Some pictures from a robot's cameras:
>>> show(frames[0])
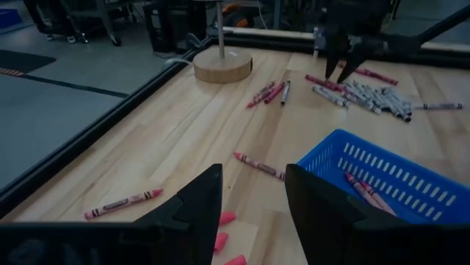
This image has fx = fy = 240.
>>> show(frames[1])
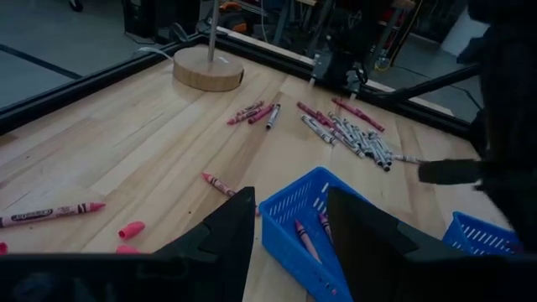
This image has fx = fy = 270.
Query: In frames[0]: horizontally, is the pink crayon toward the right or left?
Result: left
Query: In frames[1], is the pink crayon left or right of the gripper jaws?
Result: left
